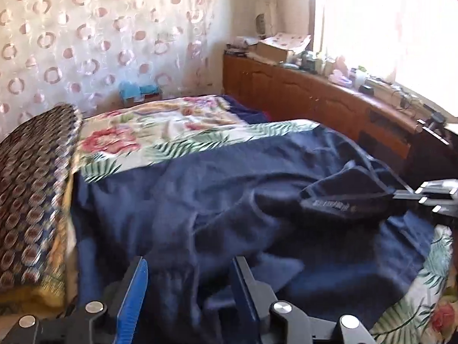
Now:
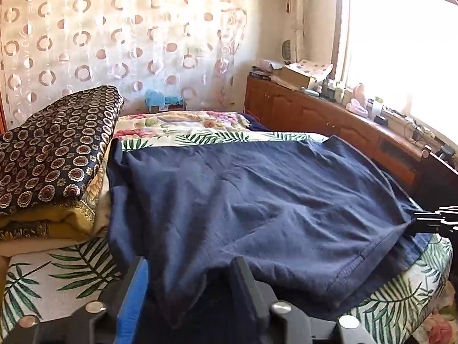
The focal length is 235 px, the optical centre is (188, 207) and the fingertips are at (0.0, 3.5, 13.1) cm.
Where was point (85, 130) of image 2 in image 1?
[35, 183]
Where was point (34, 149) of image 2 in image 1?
out of view
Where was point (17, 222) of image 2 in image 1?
out of view
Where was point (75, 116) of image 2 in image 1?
[25, 161]
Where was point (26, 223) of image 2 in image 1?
out of view
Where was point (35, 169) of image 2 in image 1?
out of view
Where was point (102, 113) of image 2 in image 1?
[53, 151]
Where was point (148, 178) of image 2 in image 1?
[118, 216]
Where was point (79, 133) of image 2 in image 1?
[29, 189]
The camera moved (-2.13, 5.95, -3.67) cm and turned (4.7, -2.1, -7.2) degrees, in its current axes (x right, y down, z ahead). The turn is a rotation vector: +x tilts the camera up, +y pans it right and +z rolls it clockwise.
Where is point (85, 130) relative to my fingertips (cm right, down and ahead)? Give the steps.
Same point in image 1: (35, 183)
Lens distortion: large, but it mostly cancels out here
Without the rotation = (35, 183) rotated by (-4.7, 2.1, 7.2) degrees = (51, 185)
Shift in y = 185 - 130 = 55 px
Pixels from centre = 185 - 207 = -22 px
Depth = (focal length * move down - pixels from centre * move ahead) / shift = (235 * 5.95 - (-22) * (-3.67)) / 55 = (1398.25 - 80.74) / 55 = 1317.51 / 55 = 24.0 cm
Right of the camera: about -11.8 cm
Down from the camera: about -8.7 cm
Offset = (right, down, depth) - fingertips = (-11.8, -8.7, 24.0) - (0.0, 3.5, 13.1) = (-11.8, -12.2, 10.9) cm
Between the fingers? no
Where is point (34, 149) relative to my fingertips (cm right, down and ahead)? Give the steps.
Same point in image 1: out of view, so can't triangulate
Estimated depth: about 20.6 cm
Right of the camera: about -16.4 cm
Down from the camera: about -6.1 cm
Offset = (right, down, depth) - fingertips = (-16.4, -6.1, 20.6) - (0.0, 3.5, 13.1) = (-16.4, -9.6, 7.5) cm
Between the fingers? no
